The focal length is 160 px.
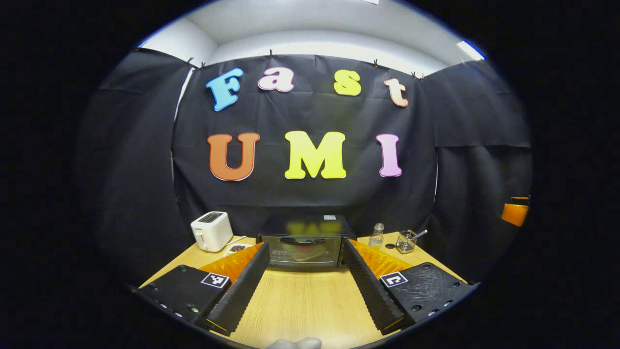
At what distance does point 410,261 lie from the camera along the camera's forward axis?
440 millimetres

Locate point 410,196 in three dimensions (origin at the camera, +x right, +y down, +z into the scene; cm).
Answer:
(63.8, 12.8, 82.1)

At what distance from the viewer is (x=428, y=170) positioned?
31.55 inches

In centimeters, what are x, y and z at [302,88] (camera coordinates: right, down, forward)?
(-3.8, -58.1, 74.7)

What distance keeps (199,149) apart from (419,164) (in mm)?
1328

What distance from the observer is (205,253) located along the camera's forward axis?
480mm

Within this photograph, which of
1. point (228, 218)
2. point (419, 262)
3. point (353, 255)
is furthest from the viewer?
point (228, 218)

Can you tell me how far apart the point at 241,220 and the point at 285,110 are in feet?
2.319

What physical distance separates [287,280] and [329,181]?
566 millimetres

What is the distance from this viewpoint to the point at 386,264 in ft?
0.283

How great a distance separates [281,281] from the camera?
39.9 cm

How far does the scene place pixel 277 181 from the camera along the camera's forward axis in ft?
2.546

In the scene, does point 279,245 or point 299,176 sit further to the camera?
point 299,176

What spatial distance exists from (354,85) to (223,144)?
2.830ft

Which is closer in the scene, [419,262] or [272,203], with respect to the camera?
[419,262]

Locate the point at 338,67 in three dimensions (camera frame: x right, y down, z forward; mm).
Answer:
(195, -810, 743)

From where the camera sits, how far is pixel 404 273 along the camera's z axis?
0.063 m

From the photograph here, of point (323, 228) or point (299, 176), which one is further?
point (299, 176)

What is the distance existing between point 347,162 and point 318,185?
0.211 metres

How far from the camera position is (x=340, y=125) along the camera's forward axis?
2.595 feet

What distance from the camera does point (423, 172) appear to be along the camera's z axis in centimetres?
80.8

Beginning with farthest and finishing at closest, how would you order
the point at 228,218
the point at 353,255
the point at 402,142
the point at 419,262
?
the point at 402,142
the point at 228,218
the point at 419,262
the point at 353,255

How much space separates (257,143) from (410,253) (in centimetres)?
96.0
